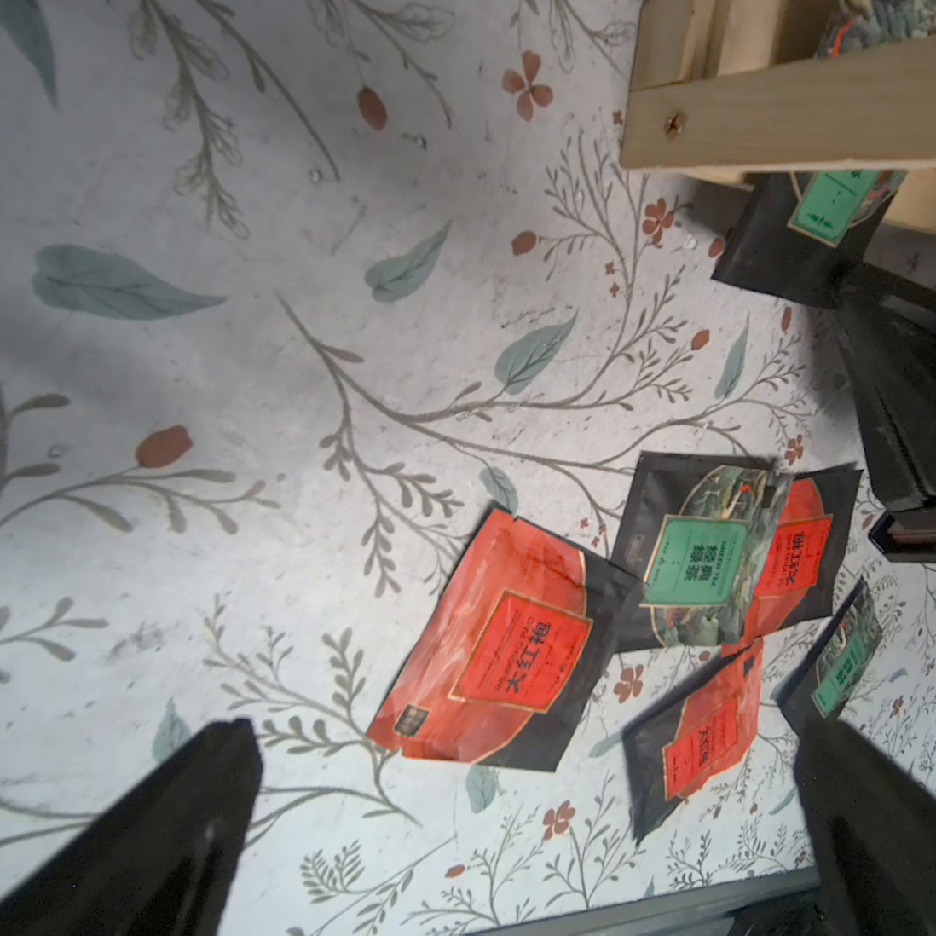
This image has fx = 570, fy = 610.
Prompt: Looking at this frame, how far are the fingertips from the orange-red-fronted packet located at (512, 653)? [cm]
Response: 10.5 cm

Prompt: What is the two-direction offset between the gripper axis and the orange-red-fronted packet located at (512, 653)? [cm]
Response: 0.2 cm left, then 6.7 cm down

